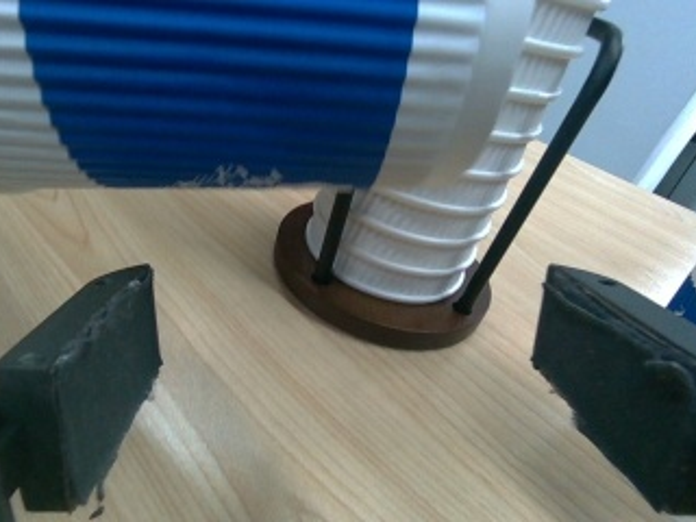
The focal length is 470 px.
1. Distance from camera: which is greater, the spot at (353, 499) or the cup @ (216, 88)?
The spot at (353, 499).
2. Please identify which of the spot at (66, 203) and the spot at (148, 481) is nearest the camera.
The spot at (148, 481).
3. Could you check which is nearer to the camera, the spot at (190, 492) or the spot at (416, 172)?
The spot at (416, 172).
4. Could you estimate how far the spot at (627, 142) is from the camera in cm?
161.3 cm.
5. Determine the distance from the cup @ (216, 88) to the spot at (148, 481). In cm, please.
10.9 cm.
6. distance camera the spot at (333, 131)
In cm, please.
7.8 cm.
